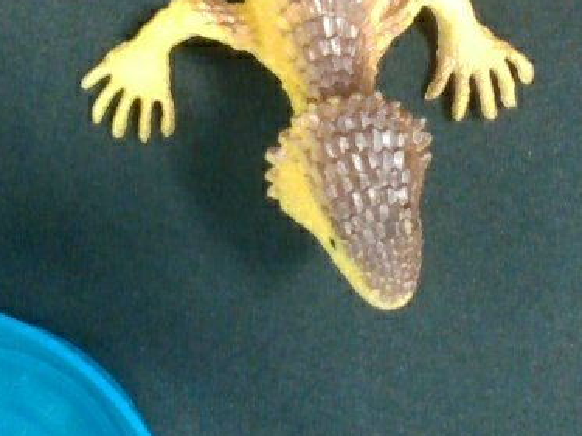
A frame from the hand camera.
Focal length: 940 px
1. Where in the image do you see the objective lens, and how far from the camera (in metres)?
I'd need a view that shows the objective lens, and this one doesn't.
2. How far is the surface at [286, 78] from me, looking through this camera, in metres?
0.202 m
